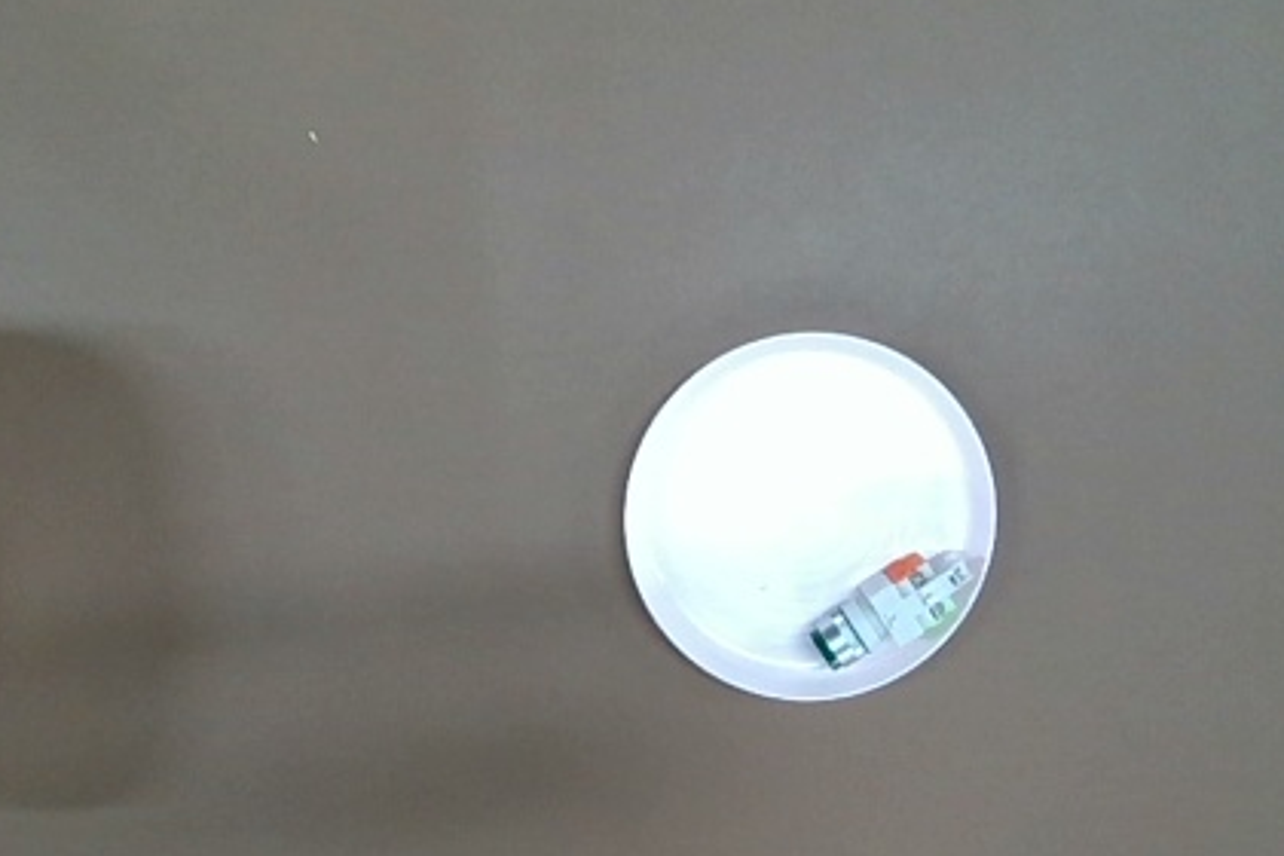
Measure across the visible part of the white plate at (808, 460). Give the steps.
Actual size ≈ 18.6 cm
Edges: (625, 516), (995, 516)
Size in pixels = 995 − 625 = 370 px
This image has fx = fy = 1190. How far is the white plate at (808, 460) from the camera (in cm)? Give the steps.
Distance = focal length × actual size ÷ size in pixels = 1190 × 18.6 ÷ 370 = 59.8 cm
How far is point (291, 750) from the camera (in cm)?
63.8
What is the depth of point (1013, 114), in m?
0.57
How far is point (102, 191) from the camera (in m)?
0.59
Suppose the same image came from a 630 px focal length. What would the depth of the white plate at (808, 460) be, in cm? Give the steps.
Distance = focal length × actual size ÷ size in pixels = 630 × 18.6 ÷ 370 = 31.7 cm
